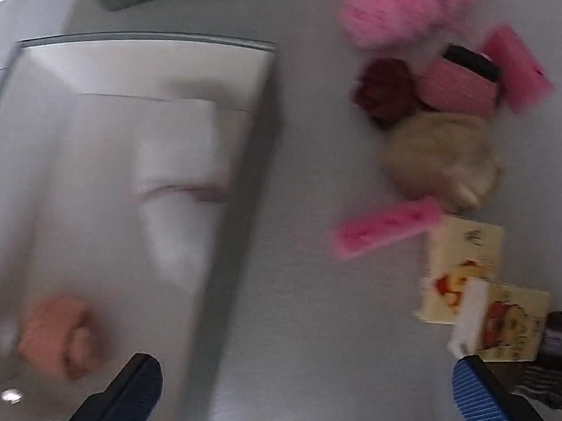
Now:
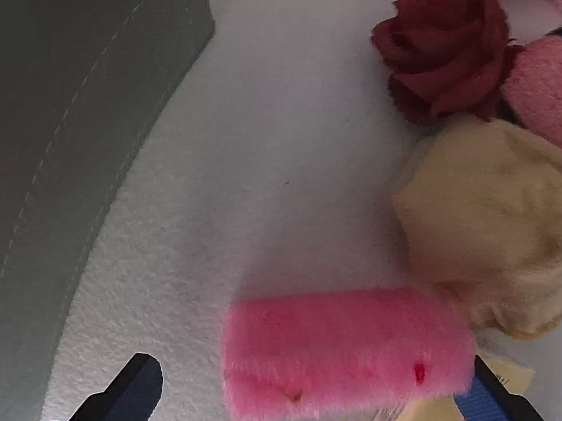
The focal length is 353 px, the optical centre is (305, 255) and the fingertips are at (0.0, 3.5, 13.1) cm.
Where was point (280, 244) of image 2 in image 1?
[342, 201]
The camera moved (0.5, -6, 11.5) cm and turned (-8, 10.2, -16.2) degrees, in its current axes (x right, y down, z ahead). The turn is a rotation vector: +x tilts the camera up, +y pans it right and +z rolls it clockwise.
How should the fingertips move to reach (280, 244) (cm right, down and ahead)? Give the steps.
Match in image 1: (342, 201)
Lens distortion: small
Without the rotation = (342, 201) rotated by (8, -10.2, 16.2) degrees = (301, 154)
Shift in y = 154 - 244 = -90 px
Pixels from centre = 154 - 255 = -101 px
Depth = (focal length * move down - pixels from centre * move ahead) / shift = (353 * (-6) - (-101) * 11.5) / (-90) = (-2118 - (-1161.5)) / (-90) = -956.5 / (-90) = 10.6 cm
Right of the camera = (x - centre x) * depth / focal length = (280 - 305) * 10.6 / 353 = -0.8 cm
Down from the camera = (y - centre y) * depth / focal length = (244 - 255) * 10.6 / 353 = -0.3 cm
Offset = (right, down, depth) - fingertips = (-0.8, -0.3, 10.6) - (0.0, 3.5, 13.1) = (-0.8, -3.8, -2.5) cm
Between the fingers? no
